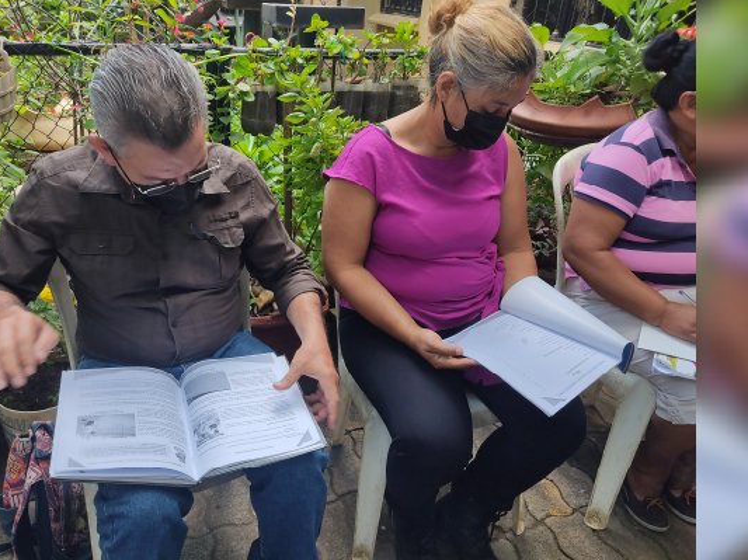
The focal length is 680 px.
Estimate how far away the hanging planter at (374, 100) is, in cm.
313.3
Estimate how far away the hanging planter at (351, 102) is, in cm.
304.9
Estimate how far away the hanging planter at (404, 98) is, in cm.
315.6
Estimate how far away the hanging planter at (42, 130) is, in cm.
361.3
